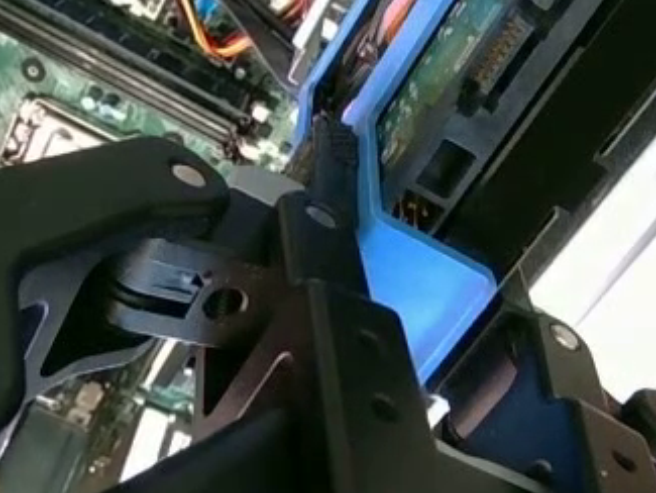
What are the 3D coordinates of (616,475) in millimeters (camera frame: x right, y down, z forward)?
(32, 26, 88)

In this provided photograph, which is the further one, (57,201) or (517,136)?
(517,136)

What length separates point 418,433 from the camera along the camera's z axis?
8.0cm

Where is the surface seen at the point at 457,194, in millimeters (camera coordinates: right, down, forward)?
(23, -9, 143)

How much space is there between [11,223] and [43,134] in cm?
34.6

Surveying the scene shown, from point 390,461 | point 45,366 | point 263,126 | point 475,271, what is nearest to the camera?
point 390,461

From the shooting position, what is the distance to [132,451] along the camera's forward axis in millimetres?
475

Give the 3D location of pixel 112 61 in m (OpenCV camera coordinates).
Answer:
(-0.102, -0.087, 0.380)

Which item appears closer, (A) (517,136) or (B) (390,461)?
(B) (390,461)

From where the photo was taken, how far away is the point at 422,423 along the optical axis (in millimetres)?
81

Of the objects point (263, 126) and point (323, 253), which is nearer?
point (323, 253)

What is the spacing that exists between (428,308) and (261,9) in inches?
8.93

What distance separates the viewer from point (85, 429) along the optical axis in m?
0.460

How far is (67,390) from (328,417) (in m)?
0.423

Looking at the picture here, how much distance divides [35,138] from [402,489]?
0.379 m

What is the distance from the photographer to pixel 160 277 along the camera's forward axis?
0.102 metres

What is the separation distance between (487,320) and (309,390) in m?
0.057

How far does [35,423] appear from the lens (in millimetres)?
446

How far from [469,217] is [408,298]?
23 millimetres

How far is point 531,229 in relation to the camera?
0.141m

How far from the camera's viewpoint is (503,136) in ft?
0.456

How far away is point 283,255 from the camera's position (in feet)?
0.341

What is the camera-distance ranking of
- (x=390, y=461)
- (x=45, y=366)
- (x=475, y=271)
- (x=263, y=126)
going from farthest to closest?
1. (x=263, y=126)
2. (x=475, y=271)
3. (x=45, y=366)
4. (x=390, y=461)
